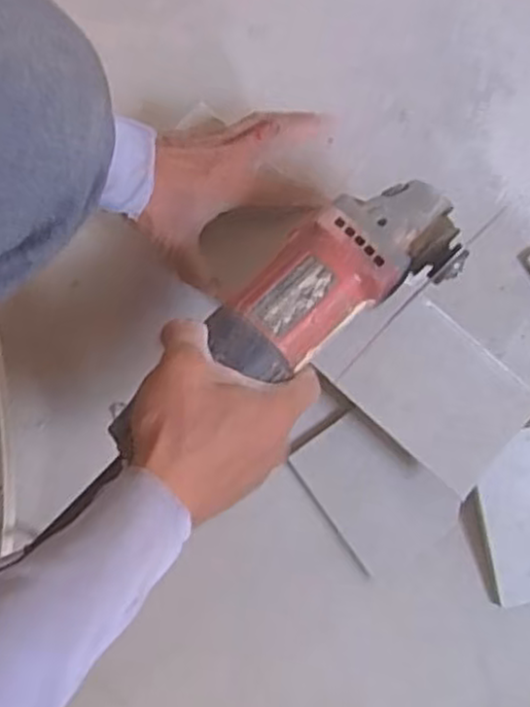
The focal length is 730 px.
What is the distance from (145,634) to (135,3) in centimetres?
52.6

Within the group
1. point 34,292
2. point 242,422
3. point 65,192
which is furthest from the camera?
point 34,292

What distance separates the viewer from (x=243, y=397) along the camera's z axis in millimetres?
393

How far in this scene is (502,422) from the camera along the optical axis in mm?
519

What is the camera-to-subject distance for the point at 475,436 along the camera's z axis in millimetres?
518

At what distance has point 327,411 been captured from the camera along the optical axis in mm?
567

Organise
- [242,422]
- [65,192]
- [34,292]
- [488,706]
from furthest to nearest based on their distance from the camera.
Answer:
[34,292] > [488,706] > [242,422] > [65,192]

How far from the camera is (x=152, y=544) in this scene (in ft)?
1.136

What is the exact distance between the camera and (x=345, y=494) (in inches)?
22.14

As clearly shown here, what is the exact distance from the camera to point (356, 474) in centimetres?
56.3

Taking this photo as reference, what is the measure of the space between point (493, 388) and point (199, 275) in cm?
22.4

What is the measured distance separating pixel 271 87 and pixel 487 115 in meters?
0.193

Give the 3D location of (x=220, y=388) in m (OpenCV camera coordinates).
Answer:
(-0.024, 0.018, 0.391)

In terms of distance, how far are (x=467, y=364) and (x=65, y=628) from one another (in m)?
0.332

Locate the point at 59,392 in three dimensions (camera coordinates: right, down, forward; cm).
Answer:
(-16.1, 2.9, 58.5)

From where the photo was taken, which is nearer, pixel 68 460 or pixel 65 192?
pixel 65 192

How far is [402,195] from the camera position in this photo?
1.445 ft

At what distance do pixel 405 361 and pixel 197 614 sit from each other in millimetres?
236

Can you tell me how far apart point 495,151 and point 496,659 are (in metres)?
0.404

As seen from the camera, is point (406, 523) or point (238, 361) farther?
point (406, 523)

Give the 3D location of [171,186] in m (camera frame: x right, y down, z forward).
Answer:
(-0.063, -0.113, 0.486)

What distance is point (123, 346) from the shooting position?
0.601 m

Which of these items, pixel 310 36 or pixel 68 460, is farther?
pixel 310 36
